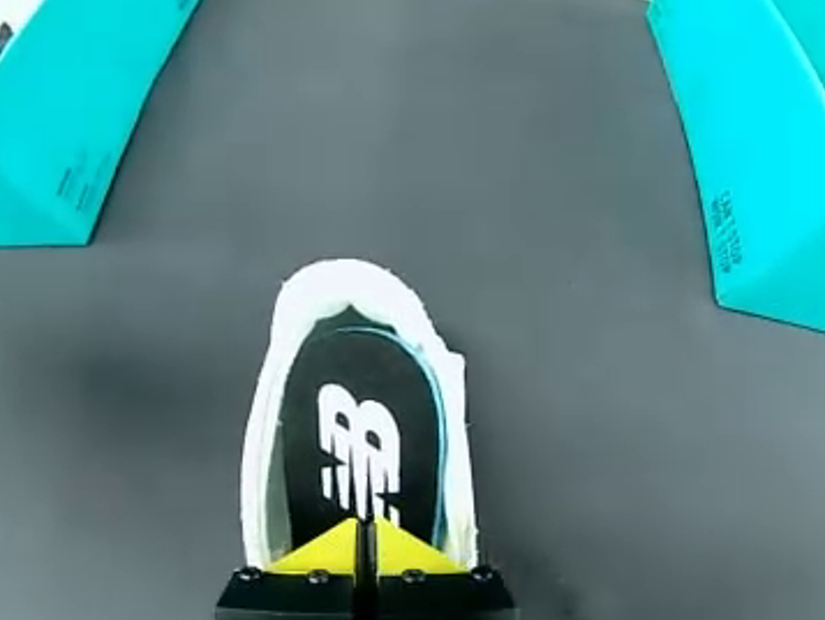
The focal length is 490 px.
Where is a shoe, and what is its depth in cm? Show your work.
Location: (354, 433)
Endpoints: (251, 412), (464, 414)
Span in the image = sqrt((464 - 251)**2 + (414 - 412)**2) = 213 px
True span ~ 7.3 cm
Depth = focal length * true span / span in the image = 490 * 7.3 / 213 = 16.8 cm
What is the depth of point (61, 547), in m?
0.24
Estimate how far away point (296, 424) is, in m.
0.17
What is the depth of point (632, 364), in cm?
24.3
